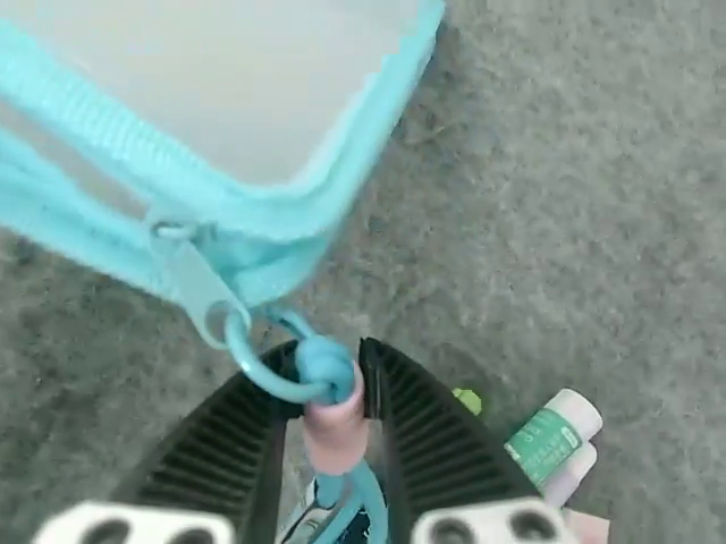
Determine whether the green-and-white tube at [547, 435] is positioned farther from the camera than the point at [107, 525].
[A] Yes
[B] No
A

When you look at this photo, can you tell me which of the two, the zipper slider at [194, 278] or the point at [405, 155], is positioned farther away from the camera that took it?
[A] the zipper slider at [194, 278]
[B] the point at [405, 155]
B

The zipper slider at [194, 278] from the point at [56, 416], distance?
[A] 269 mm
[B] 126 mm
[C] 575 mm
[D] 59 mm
B

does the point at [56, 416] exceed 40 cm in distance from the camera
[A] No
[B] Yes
A

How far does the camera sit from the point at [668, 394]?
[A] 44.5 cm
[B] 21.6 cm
B

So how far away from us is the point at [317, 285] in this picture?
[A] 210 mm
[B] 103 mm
A

